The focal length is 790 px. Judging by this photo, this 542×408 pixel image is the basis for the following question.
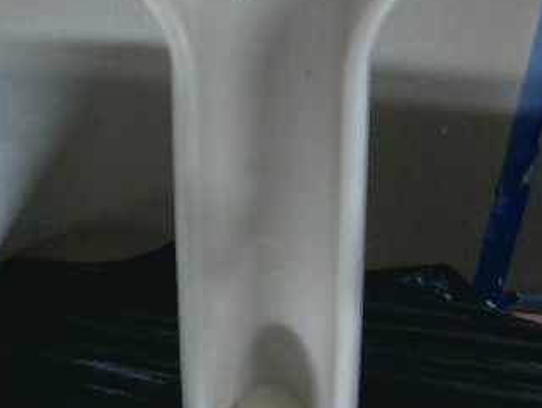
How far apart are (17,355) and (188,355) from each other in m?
0.100

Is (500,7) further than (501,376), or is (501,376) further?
(501,376)

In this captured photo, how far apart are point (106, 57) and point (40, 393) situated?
3.71 inches

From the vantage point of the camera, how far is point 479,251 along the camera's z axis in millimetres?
256

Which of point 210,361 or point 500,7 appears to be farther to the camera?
point 500,7

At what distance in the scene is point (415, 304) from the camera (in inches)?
10.02

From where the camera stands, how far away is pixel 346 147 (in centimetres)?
21.1

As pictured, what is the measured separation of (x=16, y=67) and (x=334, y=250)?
104 mm

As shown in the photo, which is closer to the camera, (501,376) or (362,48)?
(362,48)

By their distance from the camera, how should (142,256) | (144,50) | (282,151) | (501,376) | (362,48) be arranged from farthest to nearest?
(142,256) → (501,376) → (144,50) → (362,48) → (282,151)

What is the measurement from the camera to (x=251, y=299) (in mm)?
141

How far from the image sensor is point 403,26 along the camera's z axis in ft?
0.691

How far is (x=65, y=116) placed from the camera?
230mm

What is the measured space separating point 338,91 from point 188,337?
0.051 m

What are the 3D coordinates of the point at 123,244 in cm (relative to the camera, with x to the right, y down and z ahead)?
(-4.9, 1.4, 26.0)

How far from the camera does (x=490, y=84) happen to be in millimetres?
221

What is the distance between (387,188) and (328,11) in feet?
0.349

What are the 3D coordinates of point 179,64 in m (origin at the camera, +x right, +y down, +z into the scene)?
(-0.015, -0.023, 0.129)

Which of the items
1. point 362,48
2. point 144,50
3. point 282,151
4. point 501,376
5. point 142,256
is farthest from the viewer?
point 142,256

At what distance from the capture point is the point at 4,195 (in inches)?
9.78

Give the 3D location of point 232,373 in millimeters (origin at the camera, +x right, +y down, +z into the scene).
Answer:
(-7, 30, 144)

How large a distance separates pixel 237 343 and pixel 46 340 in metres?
0.107

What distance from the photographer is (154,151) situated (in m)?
0.237
